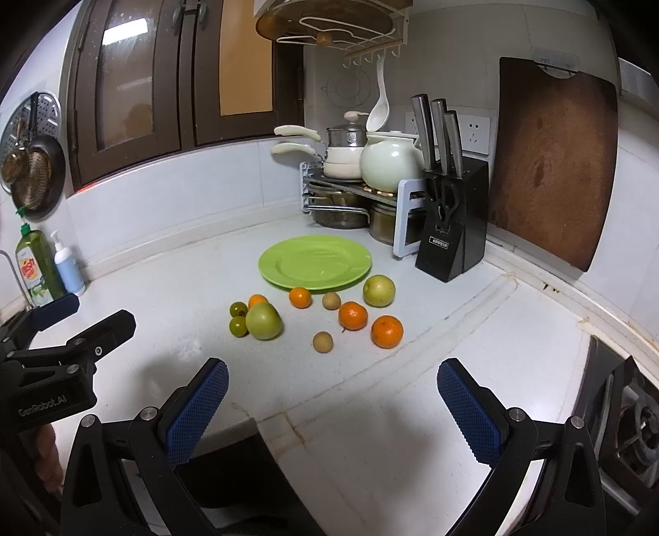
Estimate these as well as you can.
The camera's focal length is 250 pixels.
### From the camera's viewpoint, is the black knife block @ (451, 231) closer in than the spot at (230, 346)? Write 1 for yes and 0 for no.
0

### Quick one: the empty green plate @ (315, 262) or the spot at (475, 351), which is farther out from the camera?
empty green plate @ (315, 262)

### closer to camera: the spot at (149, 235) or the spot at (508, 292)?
spot at (508, 292)

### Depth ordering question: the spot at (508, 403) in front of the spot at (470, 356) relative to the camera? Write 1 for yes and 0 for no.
1

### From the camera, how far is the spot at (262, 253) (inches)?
20.2

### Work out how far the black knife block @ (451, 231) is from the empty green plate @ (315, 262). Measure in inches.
10.7

